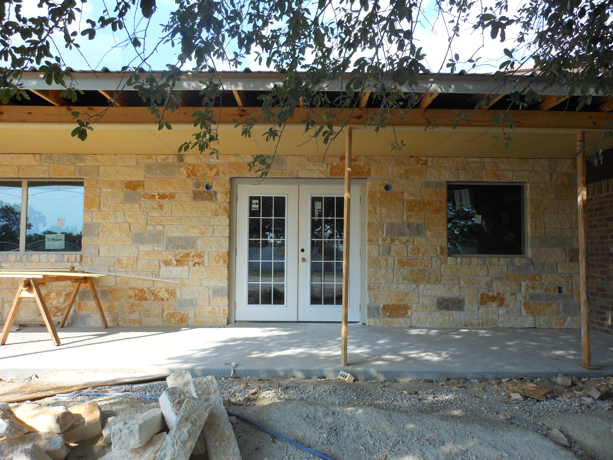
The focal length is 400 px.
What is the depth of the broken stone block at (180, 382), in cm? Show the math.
Edges: (166, 379), (192, 379)
True span ≈ 20.2 cm
Span in pixels = 192 − 166 = 26 px
Distance from the camera = focal length × true span / span in pixels = 400 × 20.2 / 26 = 310.8 cm
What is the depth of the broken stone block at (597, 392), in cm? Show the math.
Edges: (588, 392), (605, 392)
True span ≈ 14.9 cm
Span in pixels = 605 − 588 = 17 px
Distance from the camera = focal length × true span / span in pixels = 400 × 14.9 / 17 = 350.6 cm
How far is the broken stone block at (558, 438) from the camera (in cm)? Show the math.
Edges: (550, 432), (569, 444)
True span ≈ 15.6 cm
Span in pixels = √((569 − 550)² + (444 − 432)²) = 22 px
Distance from the camera = focal length × true span / span in pixels = 400 × 15.6 / 22 = 283.6 cm
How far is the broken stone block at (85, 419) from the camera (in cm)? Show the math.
Edges: (82, 403), (82, 440)
True span ≈ 24.4 cm
Span in pixels = 440 − 403 = 37 px
Distance from the camera = focal length × true span / span in pixels = 400 × 24.4 / 37 = 263.8 cm
